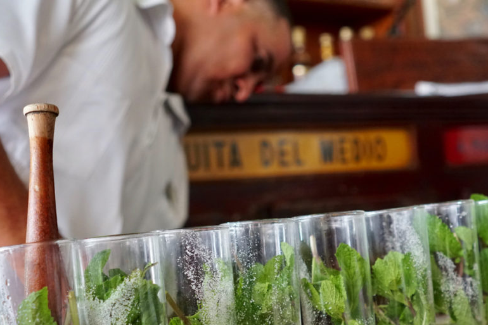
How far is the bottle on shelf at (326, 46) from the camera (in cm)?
346.3
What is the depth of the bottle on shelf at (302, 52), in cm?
339.8
